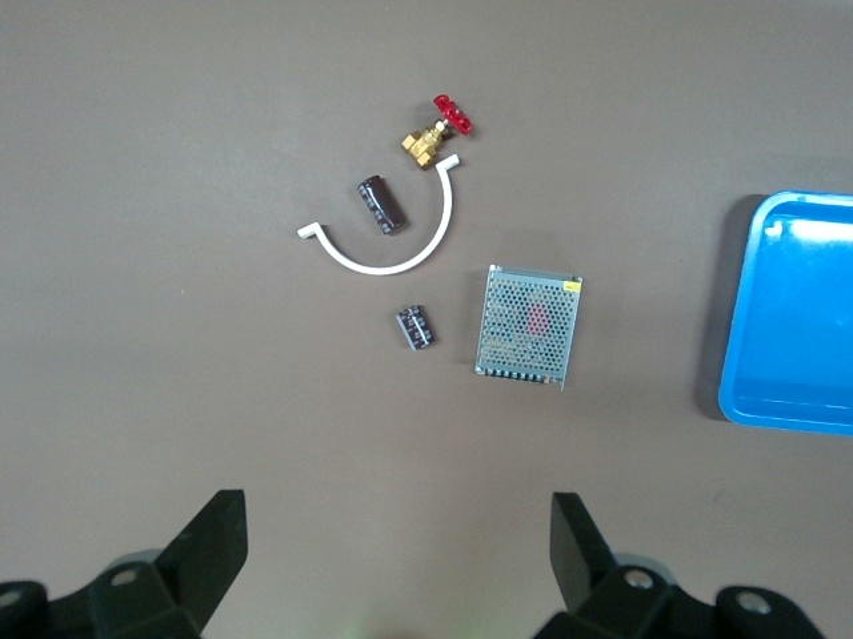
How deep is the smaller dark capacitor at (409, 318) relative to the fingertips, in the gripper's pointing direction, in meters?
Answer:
0.435
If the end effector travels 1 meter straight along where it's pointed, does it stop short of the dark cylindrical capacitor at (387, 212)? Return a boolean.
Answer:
False
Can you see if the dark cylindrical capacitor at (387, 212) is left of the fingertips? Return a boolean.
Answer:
True
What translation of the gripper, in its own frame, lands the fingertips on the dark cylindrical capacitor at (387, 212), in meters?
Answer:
left 0.039; up 0.151; forward 0.421
